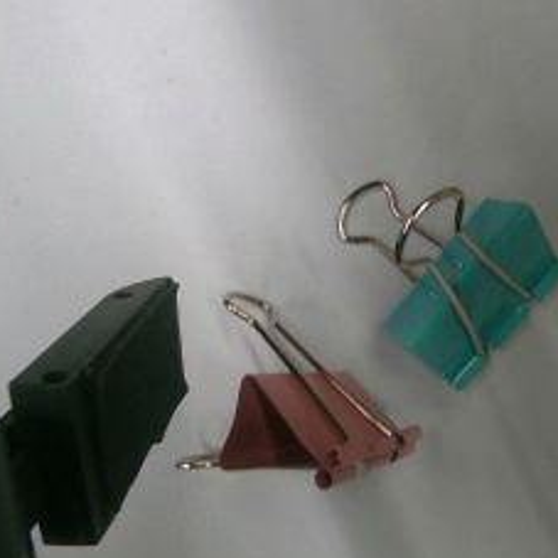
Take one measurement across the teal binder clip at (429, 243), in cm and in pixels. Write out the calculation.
Real size: about 5.3 cm
Endpoints: (364, 185), (520, 324)
Apparent size = sqrt((520 - 364)^2 + (324 - 185)^2) = 209 px
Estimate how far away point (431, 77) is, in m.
0.138
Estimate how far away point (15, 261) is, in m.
0.143
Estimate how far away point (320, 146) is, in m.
0.140
